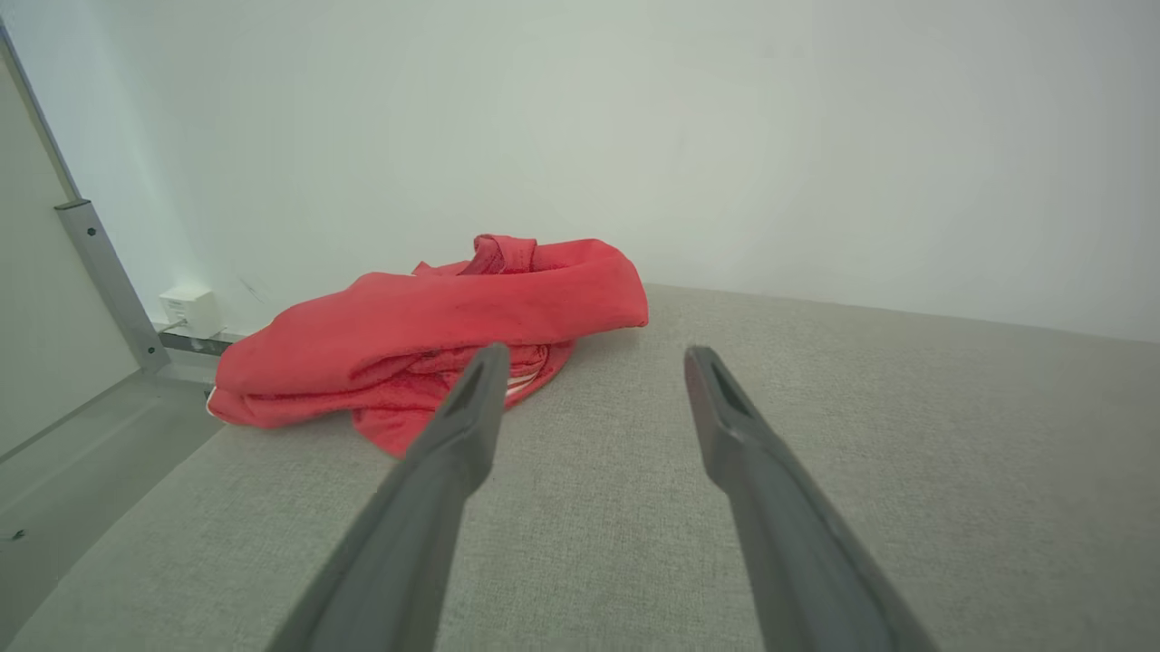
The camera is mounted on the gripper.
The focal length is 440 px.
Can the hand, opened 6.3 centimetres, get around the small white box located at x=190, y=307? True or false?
false
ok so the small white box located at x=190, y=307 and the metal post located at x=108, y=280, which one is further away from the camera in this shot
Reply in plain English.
Comparing the small white box located at x=190, y=307 with the metal post located at x=108, y=280, the object at greater depth is the small white box.
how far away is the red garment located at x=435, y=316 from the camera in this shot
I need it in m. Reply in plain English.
Relative to the camera, the red garment located at x=435, y=316 sits at a depth of 0.266 metres.
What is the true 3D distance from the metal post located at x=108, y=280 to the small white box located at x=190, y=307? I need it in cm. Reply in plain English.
The Euclidean distance from the metal post located at x=108, y=280 to the small white box located at x=190, y=307 measures 13.1 centimetres.
